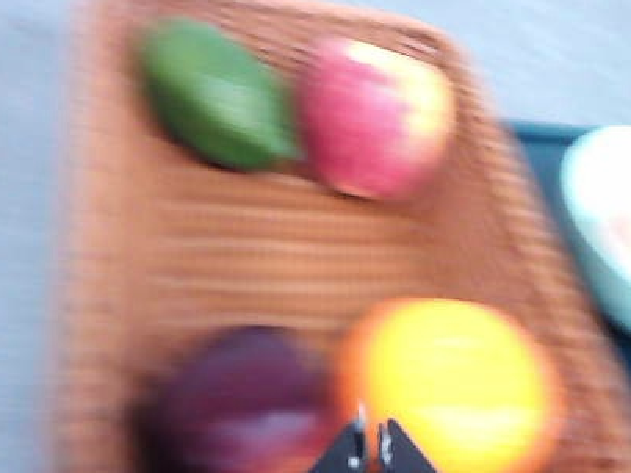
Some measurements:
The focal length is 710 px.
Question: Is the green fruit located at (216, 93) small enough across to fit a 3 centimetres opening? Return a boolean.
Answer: false

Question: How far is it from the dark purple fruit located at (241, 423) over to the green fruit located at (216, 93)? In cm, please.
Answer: 17.2 centimetres

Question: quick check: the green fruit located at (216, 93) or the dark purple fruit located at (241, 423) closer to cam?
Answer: the dark purple fruit

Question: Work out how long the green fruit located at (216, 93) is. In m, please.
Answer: 0.092 metres

